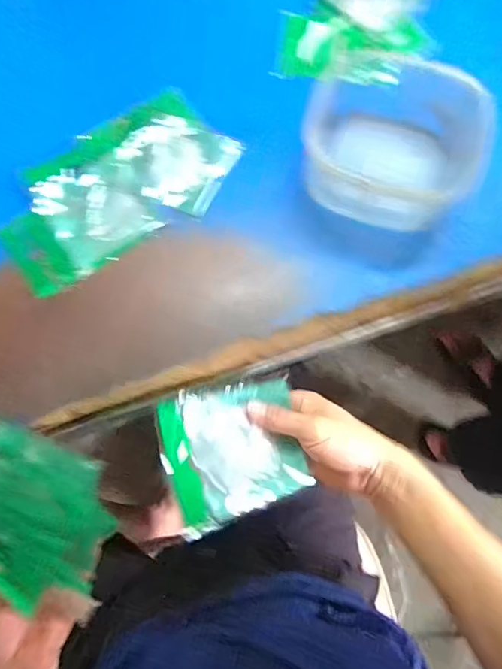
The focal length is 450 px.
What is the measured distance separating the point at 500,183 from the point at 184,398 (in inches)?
15.75

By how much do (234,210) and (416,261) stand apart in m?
0.214

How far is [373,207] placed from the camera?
0.525m

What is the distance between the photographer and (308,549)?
1.893 ft

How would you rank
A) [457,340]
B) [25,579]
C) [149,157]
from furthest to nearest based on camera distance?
[457,340], [149,157], [25,579]

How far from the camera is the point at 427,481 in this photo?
0.387 meters

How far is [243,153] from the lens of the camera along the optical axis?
0.500 m

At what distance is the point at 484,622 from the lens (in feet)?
1.133

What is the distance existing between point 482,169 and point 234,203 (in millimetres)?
267

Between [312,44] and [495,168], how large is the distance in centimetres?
26.0

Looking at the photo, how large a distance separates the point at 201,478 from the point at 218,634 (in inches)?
7.97

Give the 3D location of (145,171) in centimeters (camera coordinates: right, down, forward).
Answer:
(-11.5, -17.7, 49.0)

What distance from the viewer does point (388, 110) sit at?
0.526 metres

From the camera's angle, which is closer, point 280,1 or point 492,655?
point 492,655

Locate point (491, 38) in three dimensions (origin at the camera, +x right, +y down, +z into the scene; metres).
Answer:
(0.282, -0.348, 0.555)

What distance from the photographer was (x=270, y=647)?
0.444 meters

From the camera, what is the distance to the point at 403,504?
0.390 metres

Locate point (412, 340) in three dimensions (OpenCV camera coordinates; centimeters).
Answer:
(42.6, 1.6, 121.8)

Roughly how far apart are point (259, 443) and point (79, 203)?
309mm

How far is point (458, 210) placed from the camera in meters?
0.505

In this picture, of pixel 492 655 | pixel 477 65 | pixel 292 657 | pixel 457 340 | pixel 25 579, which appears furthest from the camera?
pixel 457 340

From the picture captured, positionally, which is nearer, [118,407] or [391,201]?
[118,407]

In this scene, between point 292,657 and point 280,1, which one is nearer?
point 292,657
